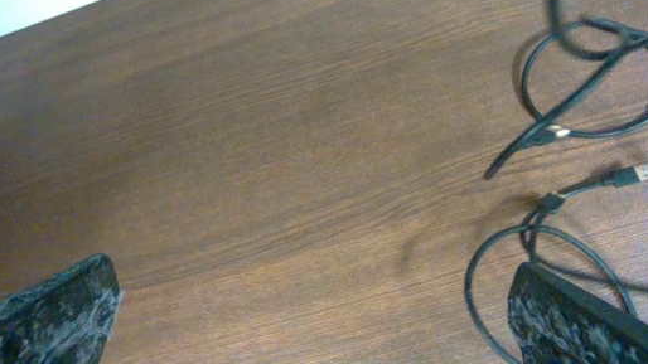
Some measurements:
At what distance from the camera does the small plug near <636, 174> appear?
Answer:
~0.377 m
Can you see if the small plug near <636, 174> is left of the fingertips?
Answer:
no
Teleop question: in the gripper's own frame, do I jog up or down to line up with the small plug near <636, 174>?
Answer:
down
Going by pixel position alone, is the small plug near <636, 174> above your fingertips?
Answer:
yes
